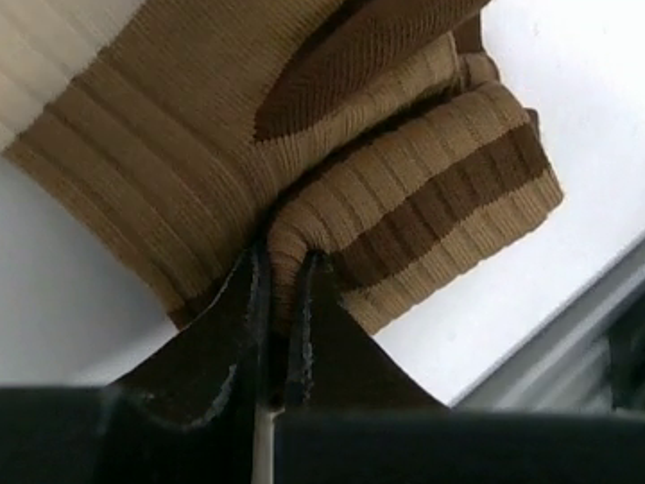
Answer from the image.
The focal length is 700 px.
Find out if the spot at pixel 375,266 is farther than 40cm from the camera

No.

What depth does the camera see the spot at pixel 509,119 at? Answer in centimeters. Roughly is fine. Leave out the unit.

15

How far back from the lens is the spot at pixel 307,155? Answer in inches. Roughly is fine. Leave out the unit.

5

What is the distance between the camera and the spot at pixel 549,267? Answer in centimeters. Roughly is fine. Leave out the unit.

24

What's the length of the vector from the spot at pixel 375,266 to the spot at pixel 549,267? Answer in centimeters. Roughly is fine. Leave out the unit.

11

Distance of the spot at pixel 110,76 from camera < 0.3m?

Yes.

